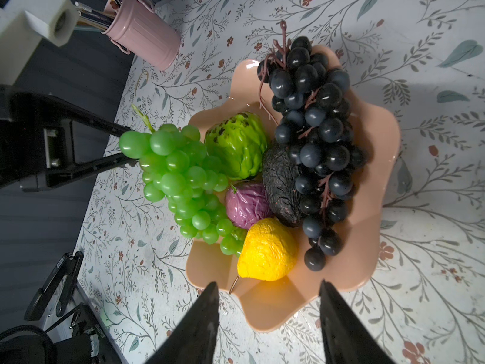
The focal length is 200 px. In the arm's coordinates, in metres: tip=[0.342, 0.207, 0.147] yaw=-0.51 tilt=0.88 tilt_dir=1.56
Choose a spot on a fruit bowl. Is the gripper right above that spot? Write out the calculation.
Fruit bowl: pixel (272, 301)
Going straight down, the gripper lands at: (325, 272)
Offset right in the picture: about -0.048 m
Offset up in the picture: about -0.025 m
Picture right, in the arm's axes = (cos(yaw), sin(yaw)) = (cos(-0.51), sin(-0.51)) = (0.873, -0.488)
Picture up, in the arm's axes = (-sin(yaw), cos(yaw)) = (0.488, 0.873)
Move = offset right * picture right + offset up * picture up = -0.048 * (0.873, -0.488) + (-0.025) * (0.488, 0.873) = (-0.054, 0.002) m
New position = tip + move = (0.342, 0.207) + (-0.054, 0.002) = (0.288, 0.209) m
Distance to move = sqrt((-0.054)^2 + 0.002^2) = 0.054 m
Lined up (within 0.02 m)? 0.054 >= 0.02, so no
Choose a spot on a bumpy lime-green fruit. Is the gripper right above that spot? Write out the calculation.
Bumpy lime-green fruit: pixel (237, 140)
Going straight down, the gripper lands at: (325, 272)
Offset right in the picture: about -0.074 m
Offset up in the picture: about 0.113 m
Picture right, in the arm's axes = (cos(yaw), sin(yaw)) = (cos(-0.51), sin(-0.51)) = (0.873, -0.488)
Picture up, in the arm's axes = (-sin(yaw), cos(yaw)) = (0.488, 0.873)
Move = offset right * picture right + offset up * picture up = -0.074 * (0.873, -0.488) + 0.113 * (0.488, 0.873) = (-0.009, 0.135) m
New position = tip + move = (0.342, 0.207) + (-0.009, 0.135) = (0.333, 0.342) m
Distance to move = sqrt((-0.009)^2 + 0.135^2) = 0.135 m
Lined up (within 0.02 m)? 0.135 >= 0.02, so no
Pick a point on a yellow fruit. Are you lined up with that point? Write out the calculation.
Yellow fruit: pixel (267, 259)
Going straight down, the gripper lands at: (325, 272)
Offset right in the picture: about -0.045 m
Offset up in the picture: about 0.008 m
Picture right, in the arm's axes = (cos(yaw), sin(yaw)) = (cos(-0.51), sin(-0.51)) = (0.873, -0.488)
Picture up, in the arm's axes = (-sin(yaw), cos(yaw)) = (0.488, 0.873)
Move = offset right * picture right + offset up * picture up = -0.045 * (0.873, -0.488) + 0.008 * (0.488, 0.873) = (-0.035, 0.029) m
New position = tip + move = (0.342, 0.207) + (-0.035, 0.029) = (0.307, 0.236) m
Distance to move = sqrt((-0.035)^2 + 0.029^2) = 0.045 m
Lined up (within 0.02 m)? 0.045 >= 0.02, so no
